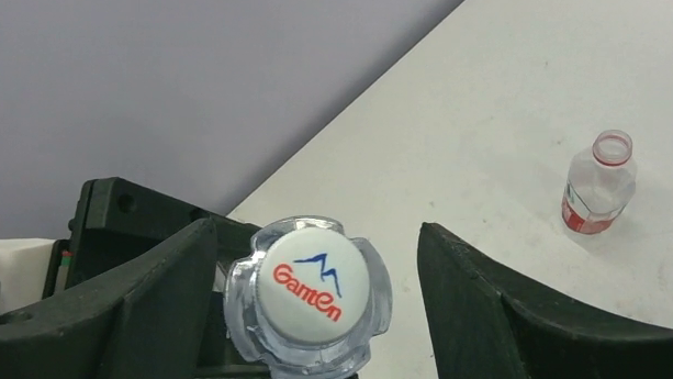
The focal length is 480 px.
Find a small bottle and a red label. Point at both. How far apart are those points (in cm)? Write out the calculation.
Small bottle: pixel (601, 175), depth: about 44.8 cm
Red label: pixel (320, 299), depth: about 12.4 cm
Difference in the image plane: about 26.5 cm
Depth difference = 44.8 - 12.4 = 32.4 cm
Distance = sqrt(difference in the image plane^2 + depth difference^2) = sqrt(26.5^2 + 32.4^2) = 41.9 cm
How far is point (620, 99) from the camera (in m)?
0.620
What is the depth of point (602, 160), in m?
0.431
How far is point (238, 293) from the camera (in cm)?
13.8
